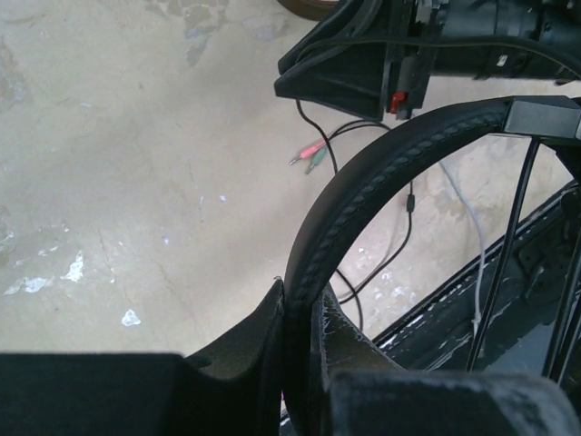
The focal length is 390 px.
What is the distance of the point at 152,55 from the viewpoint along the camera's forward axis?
40.8 cm

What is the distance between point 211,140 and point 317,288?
13.30 inches

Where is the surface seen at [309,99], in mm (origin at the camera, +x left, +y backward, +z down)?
(-14, -279, -84)

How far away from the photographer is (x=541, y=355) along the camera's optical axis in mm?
485

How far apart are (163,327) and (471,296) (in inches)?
14.23

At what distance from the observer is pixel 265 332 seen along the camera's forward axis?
9.1 centimetres

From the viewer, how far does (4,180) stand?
38.6 cm

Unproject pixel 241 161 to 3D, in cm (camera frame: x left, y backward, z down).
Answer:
(5.1, -42.5, -6.1)

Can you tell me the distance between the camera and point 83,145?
39.8cm

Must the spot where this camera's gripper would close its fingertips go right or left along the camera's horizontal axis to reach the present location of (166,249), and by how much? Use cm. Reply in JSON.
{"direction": "left", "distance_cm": 13.2}

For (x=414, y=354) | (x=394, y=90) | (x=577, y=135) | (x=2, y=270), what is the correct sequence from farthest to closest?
(x=414, y=354) > (x=2, y=270) > (x=394, y=90) > (x=577, y=135)

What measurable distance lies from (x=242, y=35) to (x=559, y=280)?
498 millimetres

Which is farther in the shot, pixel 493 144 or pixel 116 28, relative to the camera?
pixel 493 144

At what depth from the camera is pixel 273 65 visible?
1.413 feet

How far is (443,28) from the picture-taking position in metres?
0.20

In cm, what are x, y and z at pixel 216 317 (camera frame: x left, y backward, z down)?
(7.7, -42.1, 10.5)

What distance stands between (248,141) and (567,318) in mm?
359

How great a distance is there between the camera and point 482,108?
103mm

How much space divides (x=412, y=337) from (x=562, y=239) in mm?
246

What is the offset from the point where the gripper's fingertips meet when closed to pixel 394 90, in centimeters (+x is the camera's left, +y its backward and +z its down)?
(-5.9, -9.2, -10.6)

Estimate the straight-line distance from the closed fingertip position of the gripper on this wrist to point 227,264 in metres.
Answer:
0.28

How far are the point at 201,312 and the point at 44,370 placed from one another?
400 mm

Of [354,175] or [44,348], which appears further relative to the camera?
[44,348]

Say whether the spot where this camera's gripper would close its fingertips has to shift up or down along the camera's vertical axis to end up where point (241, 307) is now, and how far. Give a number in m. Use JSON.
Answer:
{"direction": "down", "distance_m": 0.070}

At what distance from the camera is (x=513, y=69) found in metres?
0.22

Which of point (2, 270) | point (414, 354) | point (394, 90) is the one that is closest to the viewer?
point (394, 90)
